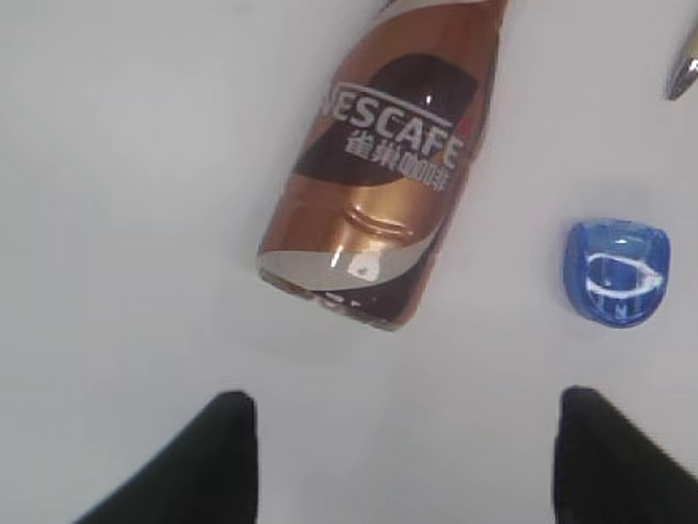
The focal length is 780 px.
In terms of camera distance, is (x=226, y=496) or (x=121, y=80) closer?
(x=226, y=496)

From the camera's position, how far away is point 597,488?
3.81 inches

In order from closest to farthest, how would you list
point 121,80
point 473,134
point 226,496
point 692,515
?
point 692,515 < point 226,496 < point 473,134 < point 121,80

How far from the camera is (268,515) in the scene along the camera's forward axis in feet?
0.999

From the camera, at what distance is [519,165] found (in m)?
0.302

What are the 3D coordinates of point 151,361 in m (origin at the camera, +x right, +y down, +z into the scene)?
(-0.074, 0.037, 0.299)

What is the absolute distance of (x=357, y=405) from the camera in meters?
0.304

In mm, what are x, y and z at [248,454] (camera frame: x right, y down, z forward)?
(-14, 28, 114)

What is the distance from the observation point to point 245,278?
0.299m

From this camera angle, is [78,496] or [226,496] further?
[78,496]

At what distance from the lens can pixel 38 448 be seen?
0.299 meters

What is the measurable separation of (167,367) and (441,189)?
0.127 m

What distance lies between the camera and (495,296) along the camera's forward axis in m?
0.304

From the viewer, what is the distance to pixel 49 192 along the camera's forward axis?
0.293 metres

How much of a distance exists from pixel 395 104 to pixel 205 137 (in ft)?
0.284

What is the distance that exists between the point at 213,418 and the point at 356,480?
0.208m

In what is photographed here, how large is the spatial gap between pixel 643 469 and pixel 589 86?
0.778 ft

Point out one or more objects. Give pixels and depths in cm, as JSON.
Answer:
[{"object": "coffee", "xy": [400, 148], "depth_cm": 24.1}]
